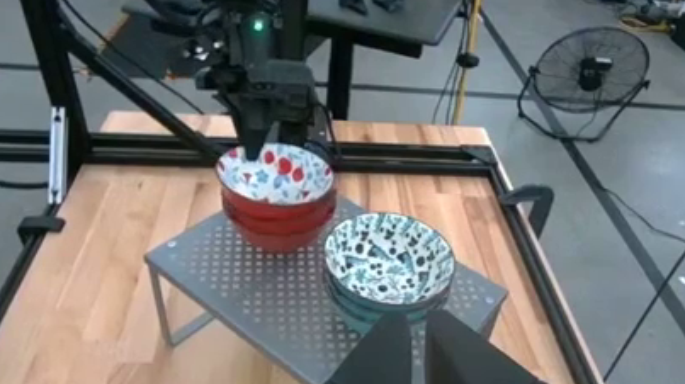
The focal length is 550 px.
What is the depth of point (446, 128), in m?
1.133
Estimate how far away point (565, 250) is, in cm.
218.7
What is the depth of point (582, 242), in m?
2.236
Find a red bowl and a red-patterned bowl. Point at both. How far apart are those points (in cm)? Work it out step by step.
Red bowl: pixel (267, 226), depth ~ 54.6 cm
Red-patterned bowl: pixel (276, 187), depth ~ 57.3 cm
Difference across the image ~ 4.1 cm
Depth difference = 57.3 - 54.6 = 2.7 cm
Distance = sqrt(difference across the image**2 + depth difference**2) = sqrt(4.1**2 + 2.7**2) = 4.9 cm
